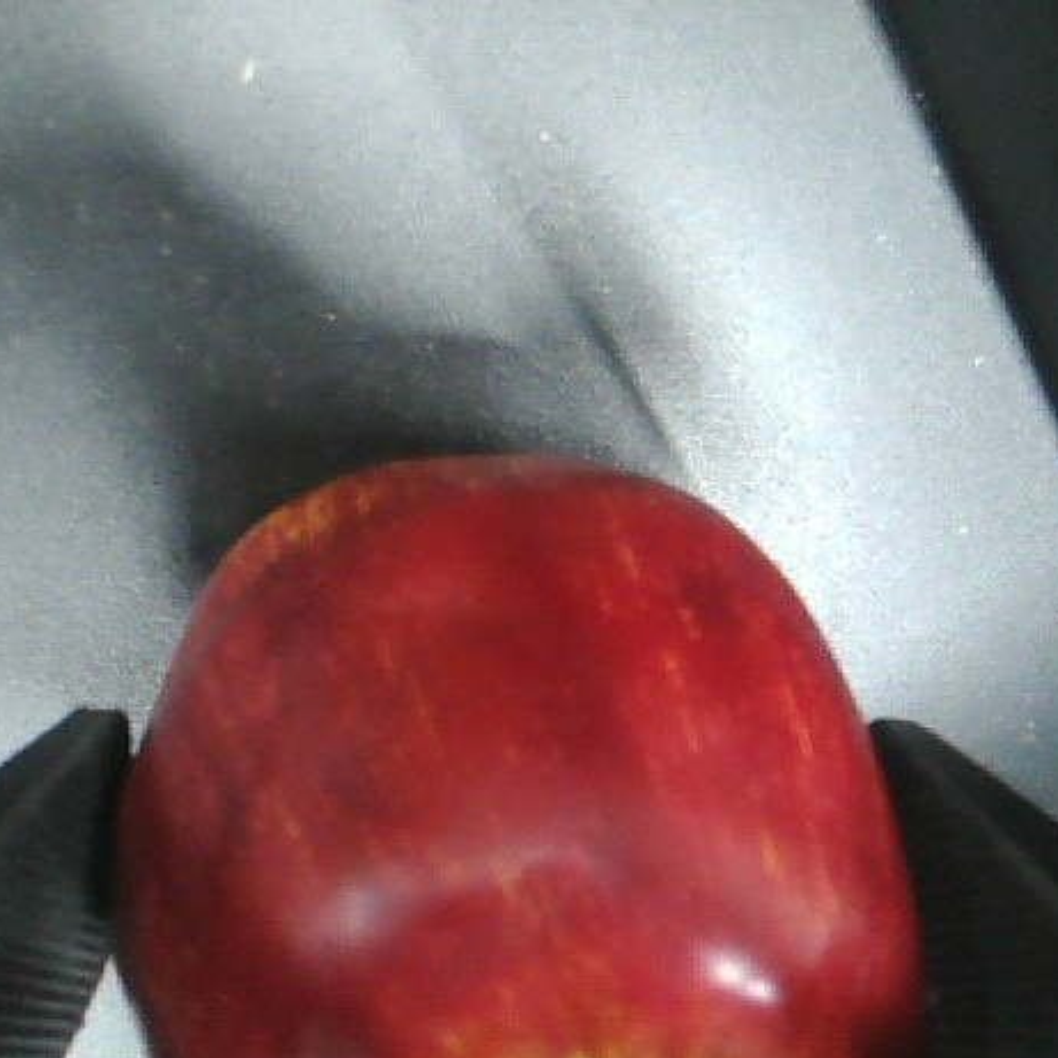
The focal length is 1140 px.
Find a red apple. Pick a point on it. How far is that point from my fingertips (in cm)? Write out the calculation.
Where the fingertips would meet: pixel (503, 792), depth ~ 12.0 cm
Red apple: pixel (510, 808), depth ~ 8.2 cm
Forward = object depth - fingertip depth = 8.2 - 12.0 = -3.8 cm
Right of the fingertips ~ 0.0 cm
Down from the fingertips ~ -0.8 cm
Distance = sqrt(forward**2 + right**2 + down**2) = sqrt((-3.8)**2 + 0.0**2 + (-0.8)**2) = 3.9 cm
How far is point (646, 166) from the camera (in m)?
0.135
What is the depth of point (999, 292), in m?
0.150
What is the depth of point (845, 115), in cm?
13.7
